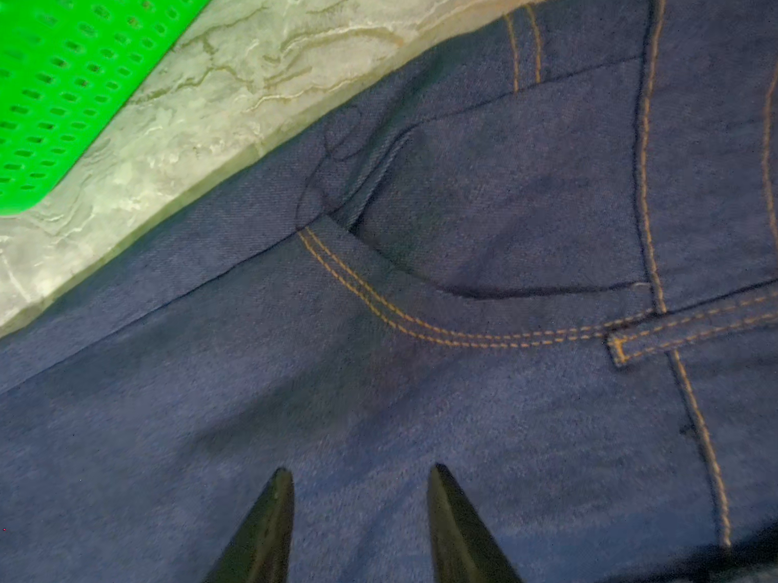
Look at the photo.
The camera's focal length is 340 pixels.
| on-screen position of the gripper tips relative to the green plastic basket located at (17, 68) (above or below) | below |
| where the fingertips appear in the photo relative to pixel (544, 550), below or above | above |
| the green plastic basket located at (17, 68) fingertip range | 15.7 centimeters |
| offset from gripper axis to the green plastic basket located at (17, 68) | left by 10.4 centimeters, then up by 9.7 centimeters |
